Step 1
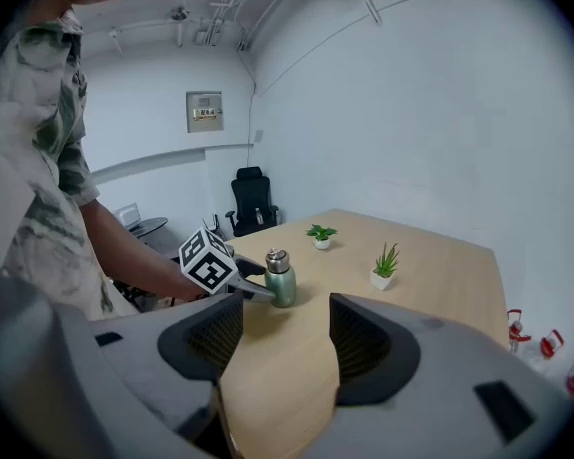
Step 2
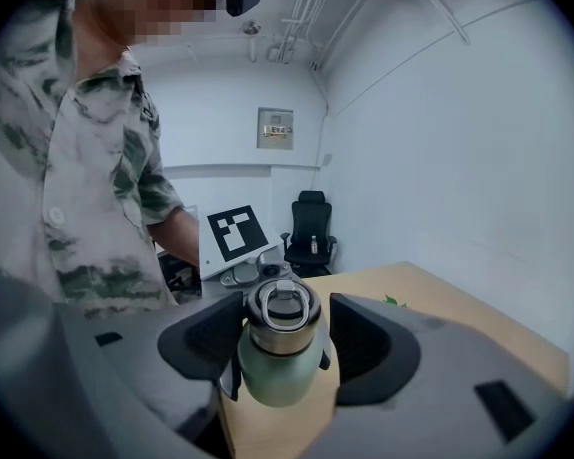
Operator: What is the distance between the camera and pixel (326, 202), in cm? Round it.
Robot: 204
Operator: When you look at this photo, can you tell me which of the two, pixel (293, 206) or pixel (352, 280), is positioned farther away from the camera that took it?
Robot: pixel (293, 206)
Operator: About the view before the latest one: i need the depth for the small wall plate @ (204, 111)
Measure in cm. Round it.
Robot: 152
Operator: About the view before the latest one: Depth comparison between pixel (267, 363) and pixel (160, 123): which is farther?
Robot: pixel (160, 123)
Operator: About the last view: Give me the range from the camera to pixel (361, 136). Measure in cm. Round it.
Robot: 125
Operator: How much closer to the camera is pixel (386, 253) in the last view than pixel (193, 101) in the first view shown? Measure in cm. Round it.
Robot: 31
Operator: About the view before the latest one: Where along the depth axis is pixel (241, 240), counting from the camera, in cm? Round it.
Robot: 75
